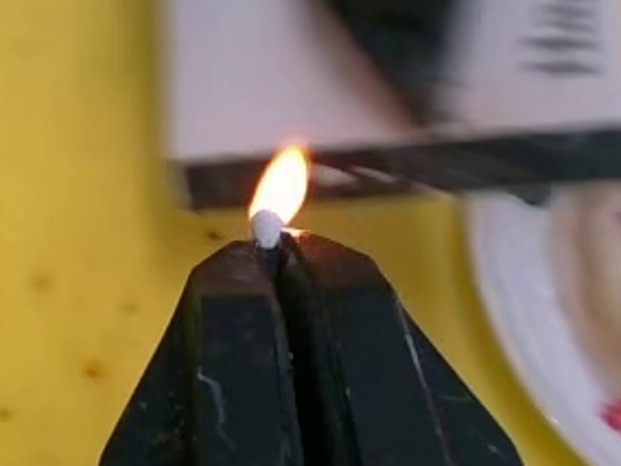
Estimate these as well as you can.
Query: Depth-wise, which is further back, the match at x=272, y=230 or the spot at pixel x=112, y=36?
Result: spot at pixel x=112, y=36
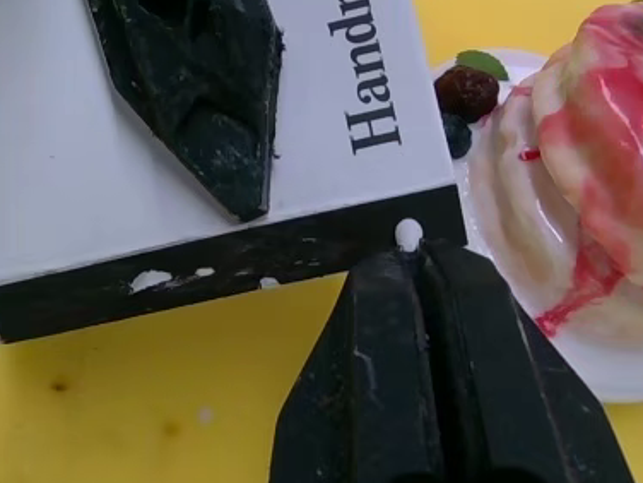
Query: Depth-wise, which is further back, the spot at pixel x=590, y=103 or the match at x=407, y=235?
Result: spot at pixel x=590, y=103
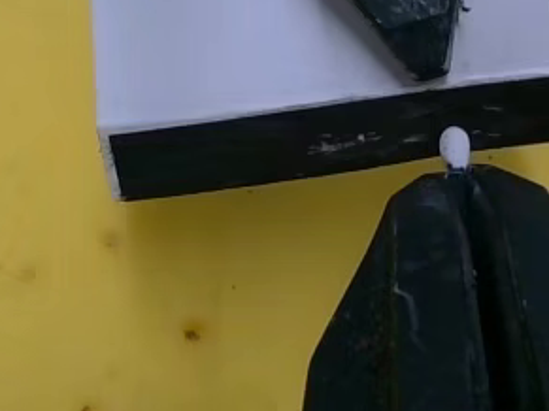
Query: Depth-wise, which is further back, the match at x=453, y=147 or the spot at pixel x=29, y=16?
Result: spot at pixel x=29, y=16
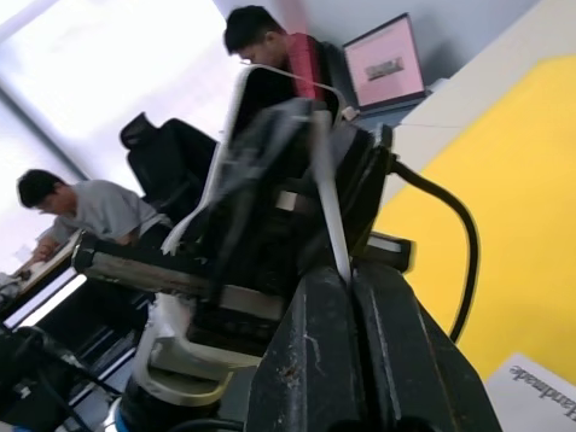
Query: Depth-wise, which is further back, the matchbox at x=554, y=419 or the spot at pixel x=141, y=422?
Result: spot at pixel x=141, y=422
